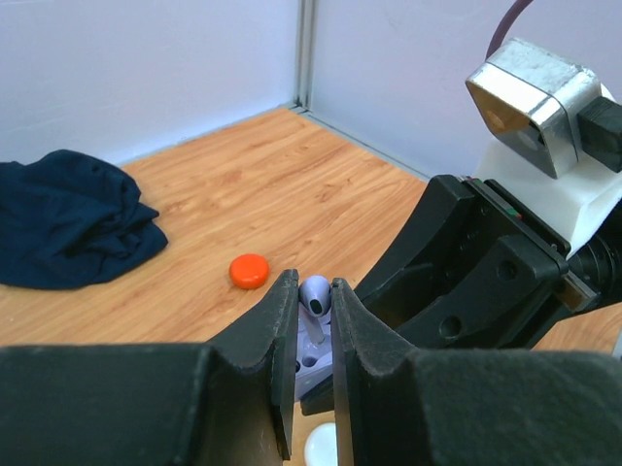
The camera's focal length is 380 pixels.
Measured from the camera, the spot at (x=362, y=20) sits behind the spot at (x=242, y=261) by 24 centimetres.
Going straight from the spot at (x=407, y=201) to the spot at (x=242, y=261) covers 30 centimetres.
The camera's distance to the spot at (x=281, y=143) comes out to 73 centimetres.
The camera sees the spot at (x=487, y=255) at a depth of 15 centimetres.
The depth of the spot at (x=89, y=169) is 48 centimetres.
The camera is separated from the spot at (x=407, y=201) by 62 centimetres.
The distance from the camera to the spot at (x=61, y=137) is 57 centimetres.
